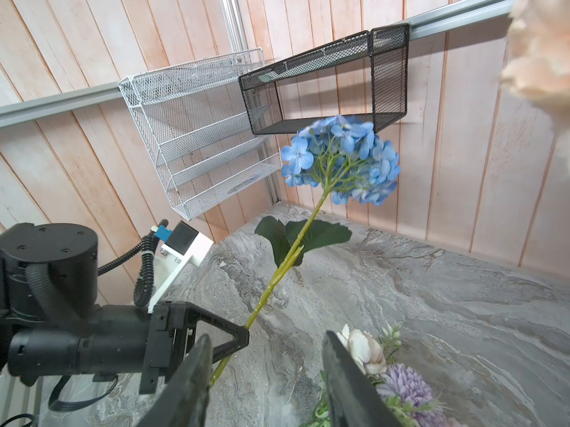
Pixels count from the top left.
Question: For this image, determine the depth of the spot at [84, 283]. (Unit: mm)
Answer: About 180 millimeters

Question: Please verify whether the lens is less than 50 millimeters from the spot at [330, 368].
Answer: No

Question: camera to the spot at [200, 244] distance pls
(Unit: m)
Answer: About 0.256 meters

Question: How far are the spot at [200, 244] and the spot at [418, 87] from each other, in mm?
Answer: About 464 millimeters

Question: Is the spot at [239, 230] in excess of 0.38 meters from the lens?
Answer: Yes

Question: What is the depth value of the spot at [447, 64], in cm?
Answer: About 41.5 centimeters

